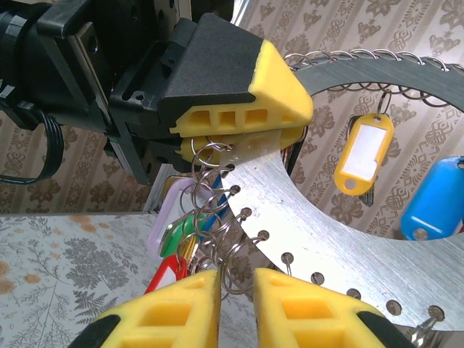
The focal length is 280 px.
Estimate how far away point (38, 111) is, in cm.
13.1
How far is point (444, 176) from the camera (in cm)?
13.5
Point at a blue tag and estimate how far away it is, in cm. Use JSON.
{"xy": [433, 214], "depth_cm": 13.5}
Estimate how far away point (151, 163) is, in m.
0.15
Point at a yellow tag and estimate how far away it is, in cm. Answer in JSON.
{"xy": [371, 134], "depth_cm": 15.4}
